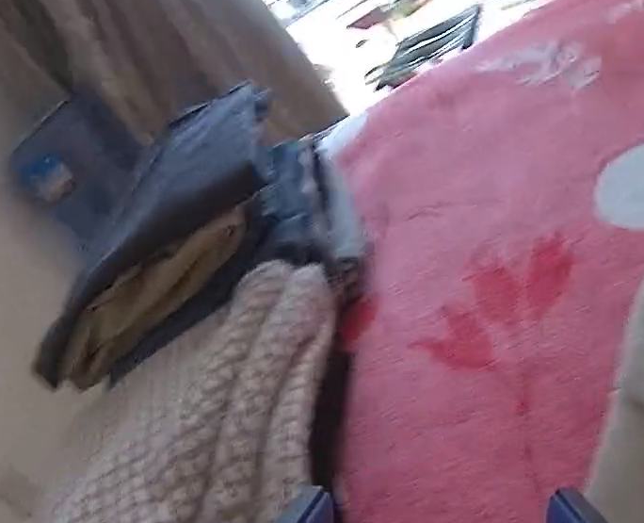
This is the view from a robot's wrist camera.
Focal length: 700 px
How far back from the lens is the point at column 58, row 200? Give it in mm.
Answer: 1696
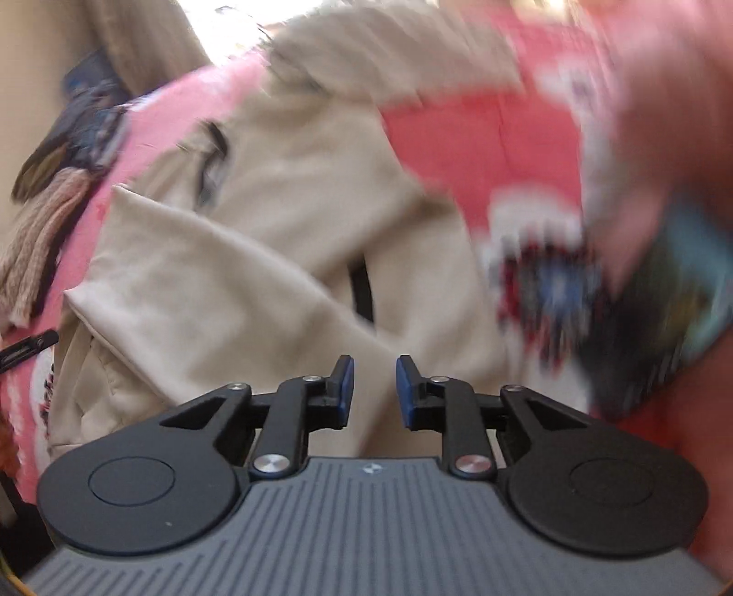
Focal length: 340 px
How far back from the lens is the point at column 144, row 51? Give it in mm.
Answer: 1085
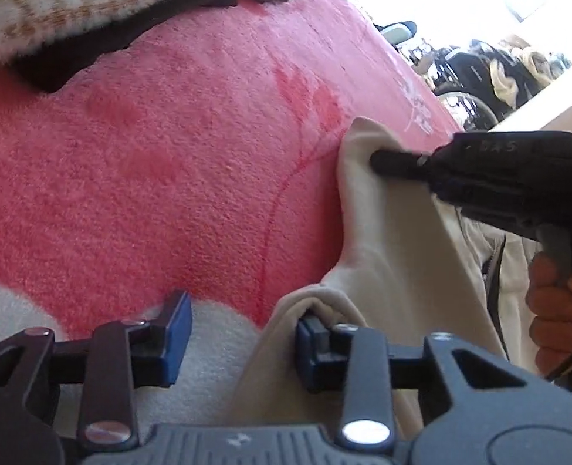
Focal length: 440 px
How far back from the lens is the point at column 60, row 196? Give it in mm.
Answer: 135
